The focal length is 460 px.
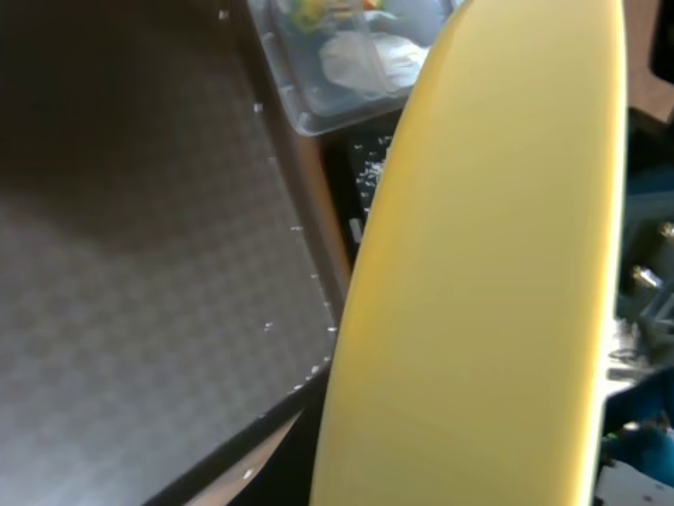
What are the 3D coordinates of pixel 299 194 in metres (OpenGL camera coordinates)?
(-0.032, 0.051, -0.404)

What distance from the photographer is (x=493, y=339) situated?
0.059m

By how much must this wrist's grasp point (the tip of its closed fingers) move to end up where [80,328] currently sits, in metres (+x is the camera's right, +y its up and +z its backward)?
(-0.159, -0.011, -0.188)

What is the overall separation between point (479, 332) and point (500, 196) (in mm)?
20

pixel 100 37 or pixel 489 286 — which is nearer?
pixel 489 286

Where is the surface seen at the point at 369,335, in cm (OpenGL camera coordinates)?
(0.5, -1.2, -6.5)

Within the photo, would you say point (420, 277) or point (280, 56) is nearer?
point (420, 277)

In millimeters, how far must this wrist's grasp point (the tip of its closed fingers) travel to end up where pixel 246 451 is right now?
289

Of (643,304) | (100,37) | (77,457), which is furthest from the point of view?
(100,37)

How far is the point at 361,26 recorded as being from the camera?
1.479 ft

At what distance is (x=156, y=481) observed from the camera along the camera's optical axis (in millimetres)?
304

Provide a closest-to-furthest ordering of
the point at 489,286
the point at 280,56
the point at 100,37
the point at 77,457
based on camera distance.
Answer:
1. the point at 489,286
2. the point at 77,457
3. the point at 100,37
4. the point at 280,56

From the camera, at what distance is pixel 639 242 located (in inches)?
6.06

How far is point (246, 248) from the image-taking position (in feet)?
1.197

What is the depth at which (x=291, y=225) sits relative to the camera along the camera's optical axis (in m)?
0.395

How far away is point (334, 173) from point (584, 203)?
382 millimetres

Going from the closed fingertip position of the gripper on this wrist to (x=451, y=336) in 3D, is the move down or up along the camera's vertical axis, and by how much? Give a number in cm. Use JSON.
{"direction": "up", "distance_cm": 2.3}

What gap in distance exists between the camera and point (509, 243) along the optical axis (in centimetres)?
6.2

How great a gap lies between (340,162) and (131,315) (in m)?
0.232

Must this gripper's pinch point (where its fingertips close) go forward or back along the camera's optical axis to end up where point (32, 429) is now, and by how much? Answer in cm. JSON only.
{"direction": "forward", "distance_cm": 16.8}

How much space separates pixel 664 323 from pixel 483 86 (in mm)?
158

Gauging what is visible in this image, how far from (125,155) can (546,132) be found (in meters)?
0.300

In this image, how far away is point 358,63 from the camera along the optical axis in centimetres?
44.7

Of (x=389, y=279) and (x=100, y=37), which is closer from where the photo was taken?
(x=389, y=279)

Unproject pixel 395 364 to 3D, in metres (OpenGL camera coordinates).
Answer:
(0.008, -0.015, -0.063)

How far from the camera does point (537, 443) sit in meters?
0.054

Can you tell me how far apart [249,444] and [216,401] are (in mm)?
46
